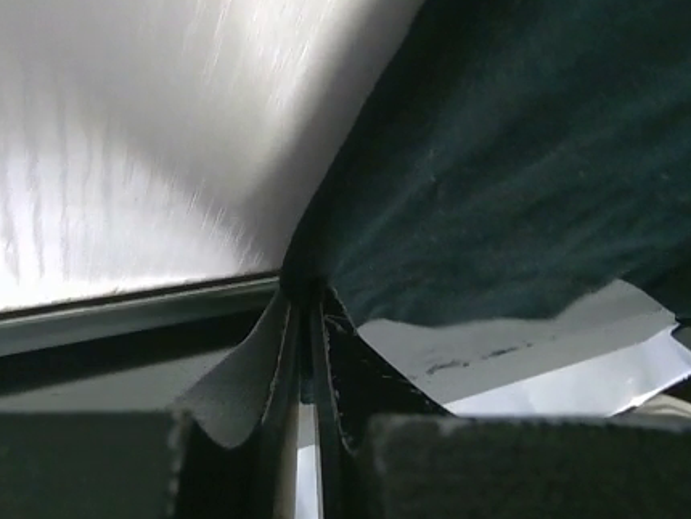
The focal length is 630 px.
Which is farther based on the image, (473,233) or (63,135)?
(473,233)

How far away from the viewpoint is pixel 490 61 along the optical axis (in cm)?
11.0

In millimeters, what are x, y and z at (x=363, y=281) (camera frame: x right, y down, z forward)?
(5, 6, 169)

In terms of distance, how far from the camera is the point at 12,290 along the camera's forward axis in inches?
4.51

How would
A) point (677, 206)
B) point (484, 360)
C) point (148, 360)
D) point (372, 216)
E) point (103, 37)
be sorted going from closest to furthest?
point (103, 37) → point (372, 216) → point (148, 360) → point (677, 206) → point (484, 360)

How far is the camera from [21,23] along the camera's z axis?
68 mm

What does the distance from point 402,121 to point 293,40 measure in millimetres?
34

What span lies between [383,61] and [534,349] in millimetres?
234

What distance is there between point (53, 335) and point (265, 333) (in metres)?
0.060

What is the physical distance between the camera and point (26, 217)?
0.098 meters

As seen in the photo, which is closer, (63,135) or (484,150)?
(63,135)

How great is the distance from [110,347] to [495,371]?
0.206 metres

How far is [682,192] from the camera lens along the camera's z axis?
20.5cm

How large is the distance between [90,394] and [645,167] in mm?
164

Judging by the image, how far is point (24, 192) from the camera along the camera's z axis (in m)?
0.093

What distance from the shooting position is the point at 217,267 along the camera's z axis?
5.43 inches

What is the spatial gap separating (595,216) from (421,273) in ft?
0.190

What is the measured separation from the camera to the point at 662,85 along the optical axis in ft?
0.478

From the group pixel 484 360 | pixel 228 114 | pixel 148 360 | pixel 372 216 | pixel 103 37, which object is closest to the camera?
pixel 103 37

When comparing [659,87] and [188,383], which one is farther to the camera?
[188,383]

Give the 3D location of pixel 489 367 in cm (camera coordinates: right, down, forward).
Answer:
(6.7, 5.0, 30.0)

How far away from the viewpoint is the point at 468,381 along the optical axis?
1.006 ft

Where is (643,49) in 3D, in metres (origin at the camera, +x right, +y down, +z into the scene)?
(0.061, -0.043, 0.130)
